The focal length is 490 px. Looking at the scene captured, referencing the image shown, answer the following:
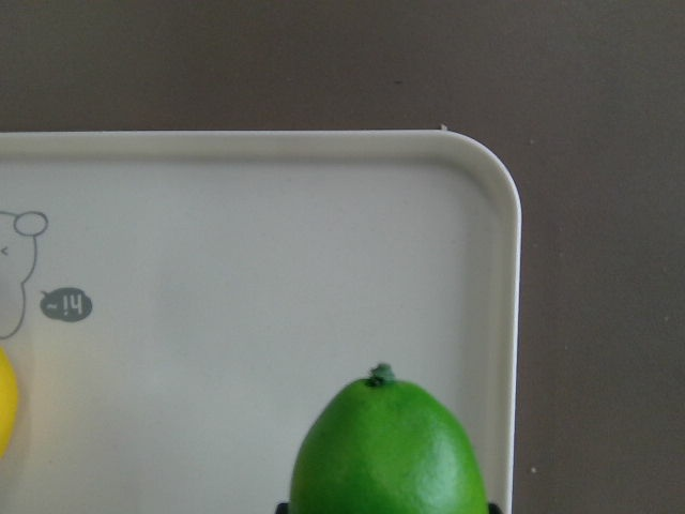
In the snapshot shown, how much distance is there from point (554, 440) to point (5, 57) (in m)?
0.315

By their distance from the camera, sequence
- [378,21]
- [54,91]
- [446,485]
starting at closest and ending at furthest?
[446,485], [378,21], [54,91]

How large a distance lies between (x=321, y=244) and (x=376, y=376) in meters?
0.062

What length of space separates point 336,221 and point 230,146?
0.059 meters

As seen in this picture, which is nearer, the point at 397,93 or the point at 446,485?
the point at 446,485

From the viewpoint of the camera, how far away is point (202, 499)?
21.6 cm

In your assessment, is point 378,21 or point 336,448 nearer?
point 336,448

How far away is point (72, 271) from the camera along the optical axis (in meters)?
0.236

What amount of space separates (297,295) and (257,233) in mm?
33

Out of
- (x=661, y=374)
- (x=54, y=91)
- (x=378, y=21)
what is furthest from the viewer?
(x=54, y=91)

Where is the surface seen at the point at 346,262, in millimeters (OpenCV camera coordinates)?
(1, 3, 211)

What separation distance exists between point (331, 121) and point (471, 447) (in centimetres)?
14.6

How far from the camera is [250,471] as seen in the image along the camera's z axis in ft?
0.699

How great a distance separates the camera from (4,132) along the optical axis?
0.819ft

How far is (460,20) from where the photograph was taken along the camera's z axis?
0.689 feet

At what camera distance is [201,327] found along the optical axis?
0.728 feet

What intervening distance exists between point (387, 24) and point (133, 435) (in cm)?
21.6

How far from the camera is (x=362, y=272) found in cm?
21.0

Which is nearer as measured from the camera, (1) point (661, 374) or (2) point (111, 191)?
(1) point (661, 374)

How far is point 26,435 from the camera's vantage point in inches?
9.24

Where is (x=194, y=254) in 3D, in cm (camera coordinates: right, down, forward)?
(-6.8, 0.0, 22.5)

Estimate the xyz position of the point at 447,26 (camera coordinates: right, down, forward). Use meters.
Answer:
(0.044, -0.098, 0.211)

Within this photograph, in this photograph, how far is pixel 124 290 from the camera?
230 millimetres
